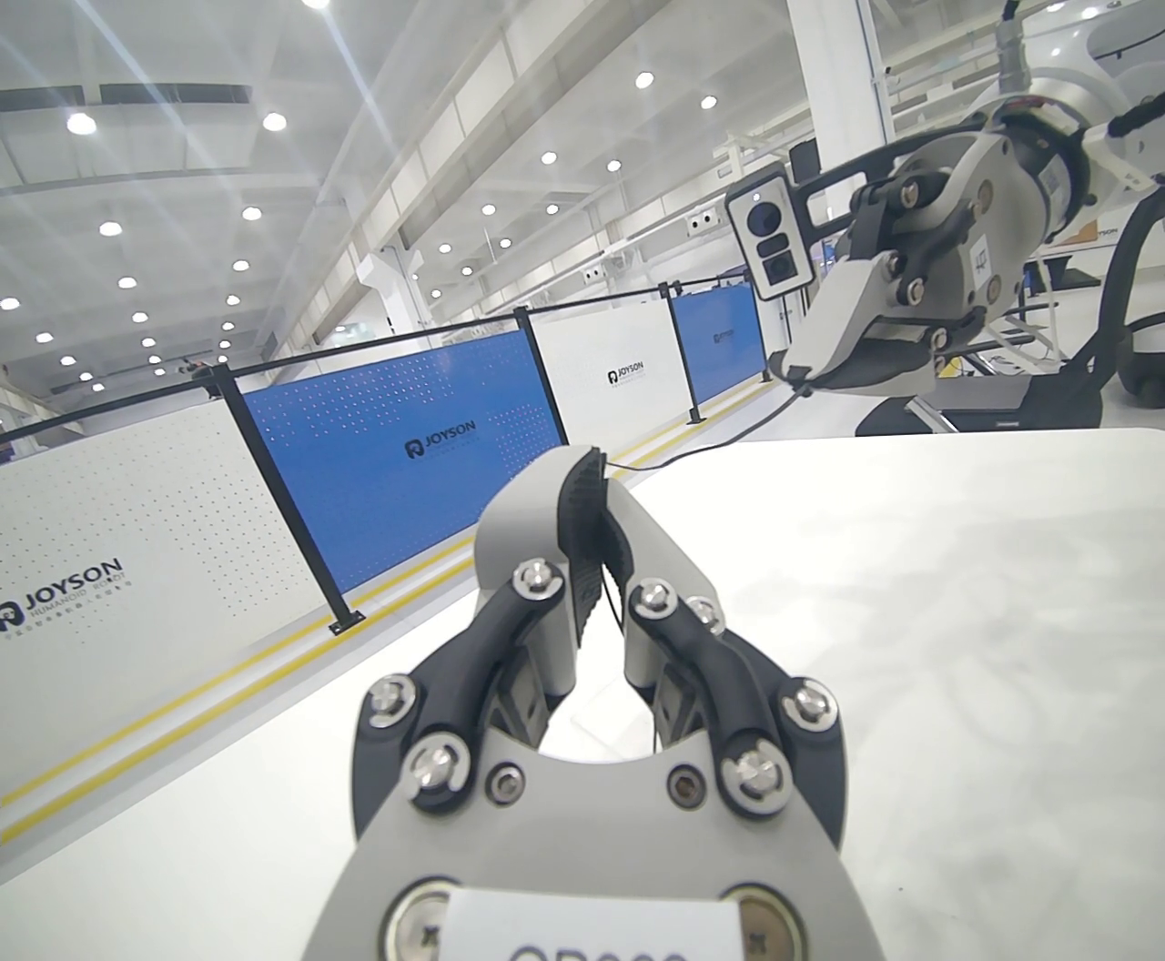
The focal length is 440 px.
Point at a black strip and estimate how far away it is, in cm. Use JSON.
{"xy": [232, 395], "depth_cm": 155.9}
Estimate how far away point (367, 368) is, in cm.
193.9
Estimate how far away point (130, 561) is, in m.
1.45
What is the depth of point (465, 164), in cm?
502.6
